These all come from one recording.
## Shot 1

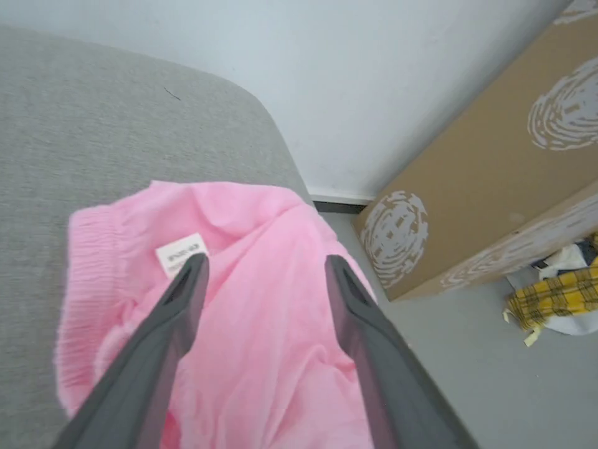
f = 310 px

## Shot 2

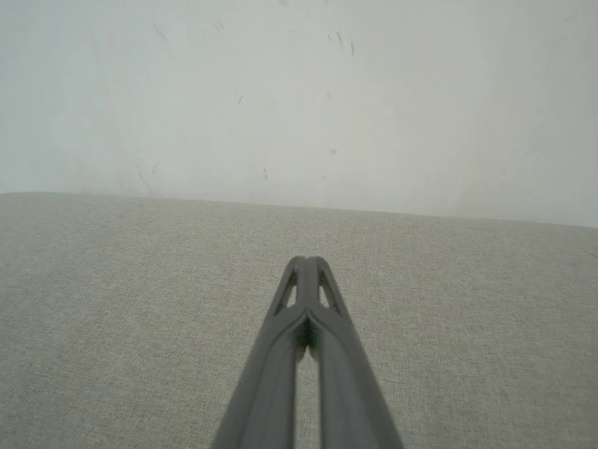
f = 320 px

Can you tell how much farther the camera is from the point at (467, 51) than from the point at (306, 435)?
0.227 m
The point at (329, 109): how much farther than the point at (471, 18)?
0.105 m
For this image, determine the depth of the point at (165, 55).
0.505 m
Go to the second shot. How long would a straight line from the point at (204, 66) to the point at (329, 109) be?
0.206 m
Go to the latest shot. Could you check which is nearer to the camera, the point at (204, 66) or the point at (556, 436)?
the point at (556, 436)
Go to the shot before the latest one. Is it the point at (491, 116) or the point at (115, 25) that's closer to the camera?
the point at (115, 25)
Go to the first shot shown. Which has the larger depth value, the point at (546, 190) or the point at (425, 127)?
the point at (425, 127)
